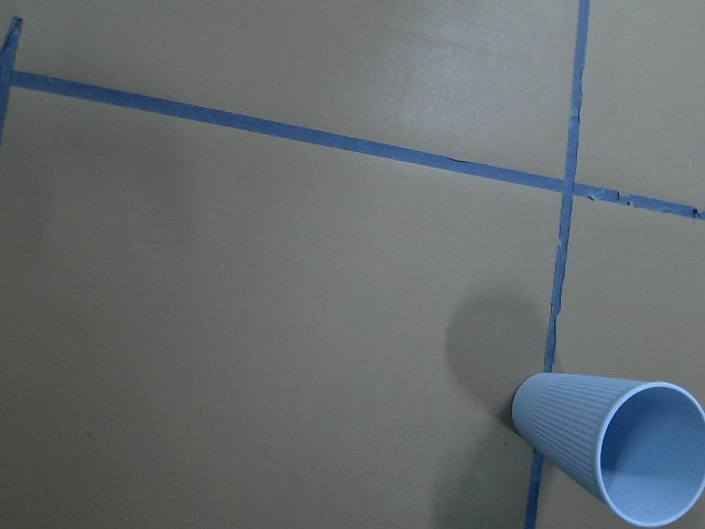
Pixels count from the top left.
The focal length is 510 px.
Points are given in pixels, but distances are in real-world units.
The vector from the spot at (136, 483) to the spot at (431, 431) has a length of 20.1 cm.
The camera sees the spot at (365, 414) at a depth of 36.2 cm.
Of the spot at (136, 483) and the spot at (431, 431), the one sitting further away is the spot at (431, 431).
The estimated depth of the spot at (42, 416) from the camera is 31.2 cm.
